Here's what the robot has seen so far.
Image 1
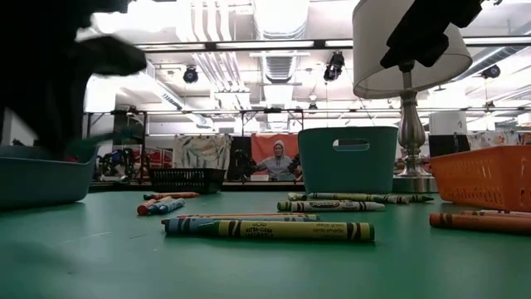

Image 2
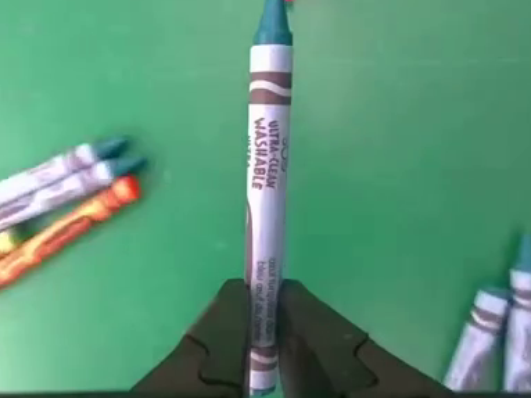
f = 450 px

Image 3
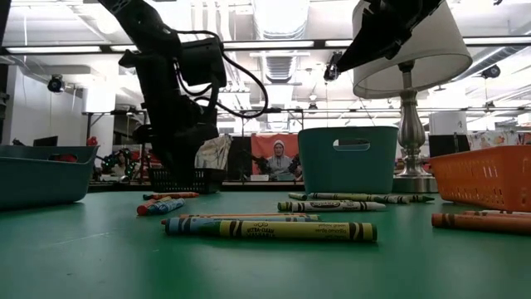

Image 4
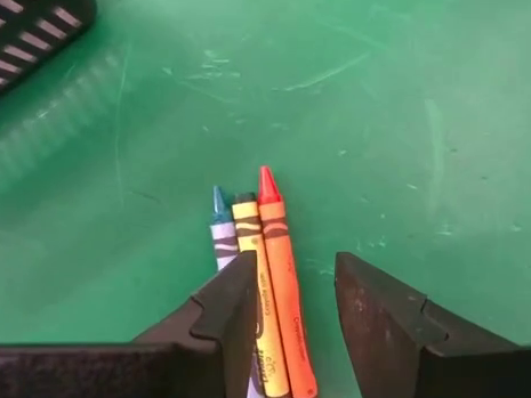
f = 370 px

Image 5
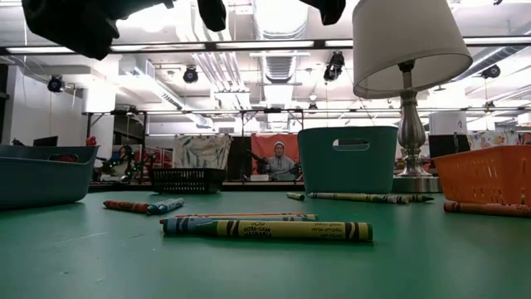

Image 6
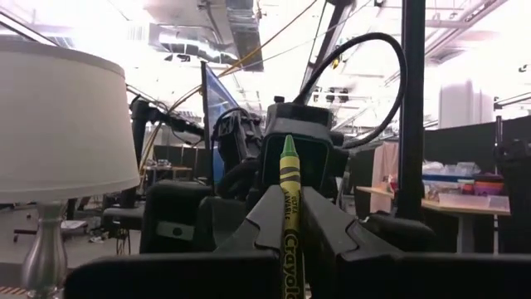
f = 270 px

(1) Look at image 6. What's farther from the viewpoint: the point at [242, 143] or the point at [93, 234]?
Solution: The point at [93, 234] is farther.
